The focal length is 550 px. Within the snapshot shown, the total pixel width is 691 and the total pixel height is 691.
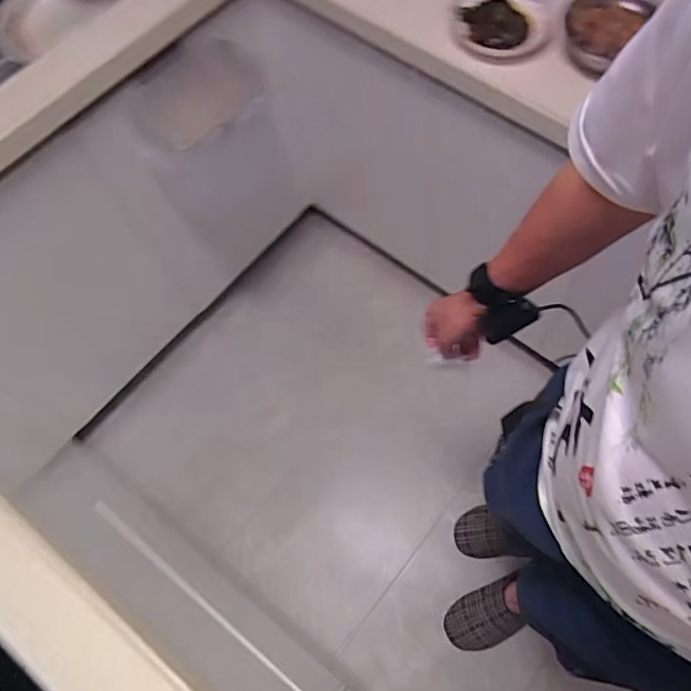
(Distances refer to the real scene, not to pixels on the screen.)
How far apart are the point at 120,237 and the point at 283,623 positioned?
99.4 centimetres

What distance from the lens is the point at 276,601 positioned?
136.0cm

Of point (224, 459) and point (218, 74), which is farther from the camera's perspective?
point (224, 459)

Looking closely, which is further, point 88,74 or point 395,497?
point 395,497

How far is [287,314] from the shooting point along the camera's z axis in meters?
1.728

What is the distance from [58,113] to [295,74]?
0.465 m

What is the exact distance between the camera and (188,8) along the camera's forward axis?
3.728 ft

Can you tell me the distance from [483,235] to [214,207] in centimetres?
83.3

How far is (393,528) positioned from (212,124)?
3.477 ft

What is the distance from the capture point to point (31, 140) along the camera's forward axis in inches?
43.39

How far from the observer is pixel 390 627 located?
4.335 ft

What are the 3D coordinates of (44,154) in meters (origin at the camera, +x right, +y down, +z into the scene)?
(-0.543, -0.345, 1.114)

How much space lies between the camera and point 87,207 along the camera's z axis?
49.92 inches

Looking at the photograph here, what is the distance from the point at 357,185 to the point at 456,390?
2.136 ft

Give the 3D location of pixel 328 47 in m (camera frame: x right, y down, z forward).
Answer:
(-0.028, -0.615, 1.209)

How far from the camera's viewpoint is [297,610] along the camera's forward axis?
135.0 centimetres

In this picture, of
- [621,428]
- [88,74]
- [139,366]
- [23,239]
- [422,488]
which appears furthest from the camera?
[139,366]

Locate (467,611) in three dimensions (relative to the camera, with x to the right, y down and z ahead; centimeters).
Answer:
(29.8, 65.0, 128.1)

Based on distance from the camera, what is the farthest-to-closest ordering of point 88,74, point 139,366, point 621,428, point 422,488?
point 139,366 > point 422,488 > point 88,74 > point 621,428

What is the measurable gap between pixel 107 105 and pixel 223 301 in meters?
0.664

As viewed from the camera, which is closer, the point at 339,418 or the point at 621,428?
the point at 621,428

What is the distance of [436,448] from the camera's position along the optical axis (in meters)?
1.507

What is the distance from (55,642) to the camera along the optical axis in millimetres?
627
